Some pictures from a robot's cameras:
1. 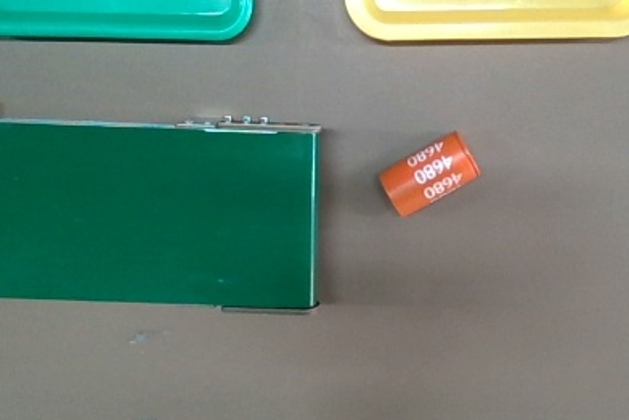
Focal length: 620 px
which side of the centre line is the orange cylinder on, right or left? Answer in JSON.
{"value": "right"}

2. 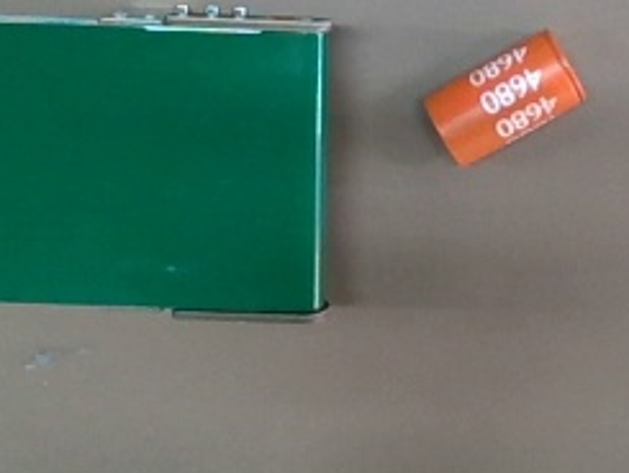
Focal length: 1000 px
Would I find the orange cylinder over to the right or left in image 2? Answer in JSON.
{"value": "right"}

